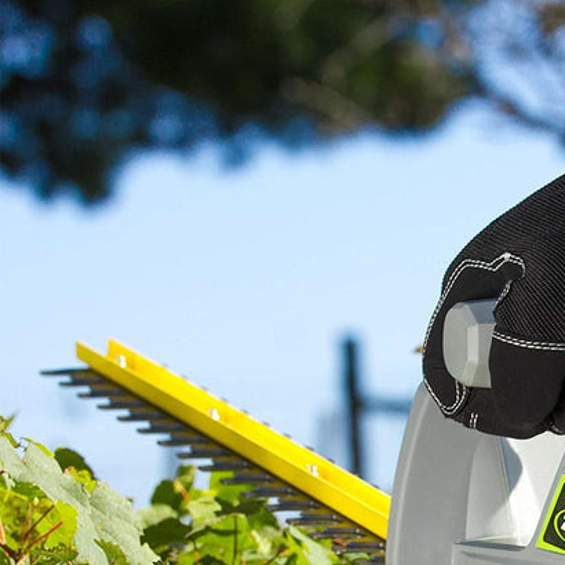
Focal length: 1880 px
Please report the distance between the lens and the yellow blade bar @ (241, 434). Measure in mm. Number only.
1256
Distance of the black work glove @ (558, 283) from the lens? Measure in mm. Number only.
904
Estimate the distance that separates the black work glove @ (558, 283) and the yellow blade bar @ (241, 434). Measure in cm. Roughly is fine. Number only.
41
